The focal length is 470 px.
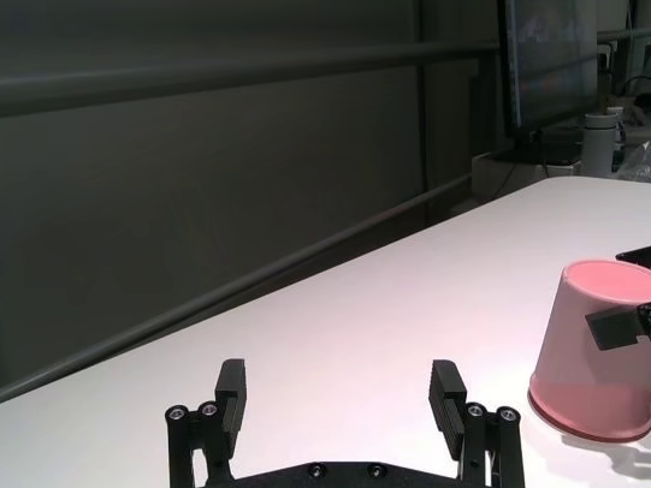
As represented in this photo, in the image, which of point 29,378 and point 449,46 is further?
point 449,46

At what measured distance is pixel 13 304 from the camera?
2.366ft

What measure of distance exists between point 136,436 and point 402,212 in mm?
928

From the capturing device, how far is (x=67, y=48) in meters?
0.720

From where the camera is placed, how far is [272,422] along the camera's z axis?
1.002 feet

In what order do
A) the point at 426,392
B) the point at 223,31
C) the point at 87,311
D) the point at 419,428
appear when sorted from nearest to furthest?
the point at 419,428, the point at 426,392, the point at 87,311, the point at 223,31

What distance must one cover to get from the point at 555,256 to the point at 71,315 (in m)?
0.743

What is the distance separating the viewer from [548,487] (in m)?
0.242

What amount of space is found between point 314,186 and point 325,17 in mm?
400

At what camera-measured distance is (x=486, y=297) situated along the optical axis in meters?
0.439

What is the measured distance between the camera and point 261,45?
3.250 ft

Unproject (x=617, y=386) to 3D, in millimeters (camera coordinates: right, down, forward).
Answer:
(157, 77, 255)

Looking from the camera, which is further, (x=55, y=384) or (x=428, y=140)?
(x=428, y=140)

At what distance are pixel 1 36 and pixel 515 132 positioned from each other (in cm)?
93.3

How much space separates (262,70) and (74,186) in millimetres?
360

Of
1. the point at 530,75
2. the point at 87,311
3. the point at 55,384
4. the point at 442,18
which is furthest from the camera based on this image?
the point at 442,18

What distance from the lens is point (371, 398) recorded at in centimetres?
32.0

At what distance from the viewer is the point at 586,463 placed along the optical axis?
0.253 meters

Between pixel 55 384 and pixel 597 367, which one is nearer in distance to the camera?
pixel 597 367

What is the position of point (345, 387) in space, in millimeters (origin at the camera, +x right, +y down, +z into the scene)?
(14, 102, 333)

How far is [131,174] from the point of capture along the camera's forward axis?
32.38 inches

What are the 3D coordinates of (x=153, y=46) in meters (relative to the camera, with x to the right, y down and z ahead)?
(-0.303, -0.349, 0.820)

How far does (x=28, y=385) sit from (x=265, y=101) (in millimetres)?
700
